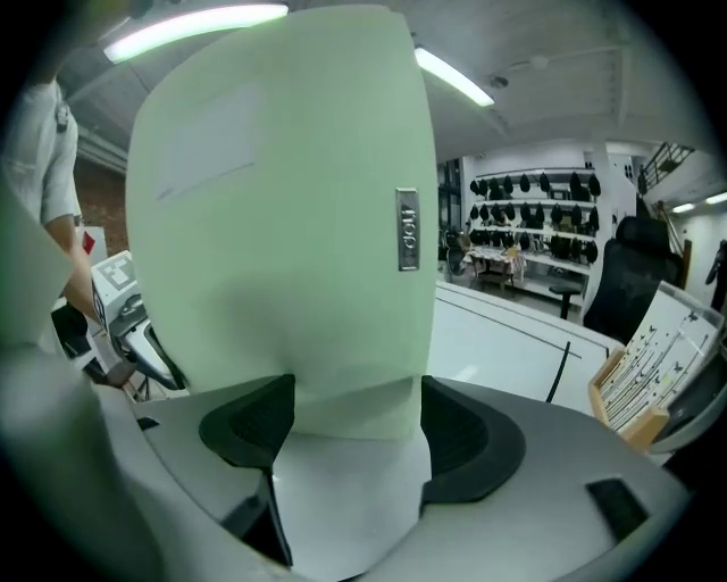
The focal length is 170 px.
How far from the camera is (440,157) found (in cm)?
314.8

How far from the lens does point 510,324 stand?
0.249m

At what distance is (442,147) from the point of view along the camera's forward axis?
109.31 inches

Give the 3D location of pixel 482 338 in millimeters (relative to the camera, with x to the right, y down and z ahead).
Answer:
(192, 72, 234)

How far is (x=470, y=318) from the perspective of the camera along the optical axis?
0.956 ft

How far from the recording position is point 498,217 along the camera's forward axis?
2.136m

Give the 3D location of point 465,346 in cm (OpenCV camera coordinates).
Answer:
(15.5, 7.9, 22.5)

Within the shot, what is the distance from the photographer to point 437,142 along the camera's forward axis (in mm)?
2677

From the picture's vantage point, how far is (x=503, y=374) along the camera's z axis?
161 millimetres

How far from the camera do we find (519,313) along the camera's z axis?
0.276m

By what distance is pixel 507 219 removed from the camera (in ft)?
6.661
